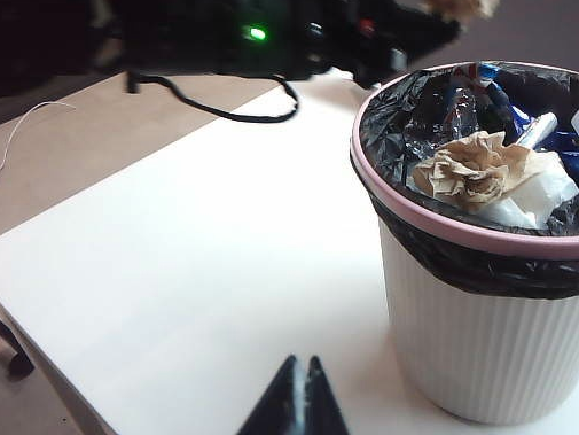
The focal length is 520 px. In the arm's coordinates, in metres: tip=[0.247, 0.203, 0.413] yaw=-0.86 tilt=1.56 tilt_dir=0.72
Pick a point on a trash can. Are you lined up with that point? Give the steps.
Trash can: at (497, 348)
Going straight down, the gripper lands: below the picture
Error right in the picture ~ 0.093 m
Error up in the picture ~ 0.201 m
Picture right, in the arm's axes = (cos(yaw), sin(yaw)) = (cos(-0.86), sin(-0.86)) = (0.652, -0.758)
Picture up, in the arm's axes = (-sin(yaw), cos(yaw)) = (0.758, 0.652)
Move = error right * picture right + error up * picture up = 0.093 * (0.652, -0.758) + 0.201 * (0.758, 0.652) = (0.213, 0.061) m
New position = tip + move = (0.247, 0.203) + (0.213, 0.061) = (0.460, 0.264) m
Distance to move = sqrt(0.213**2 + 0.061**2) = 0.222 m
Lined up (within 0.02 m)? 0.222 >= 0.02, so no
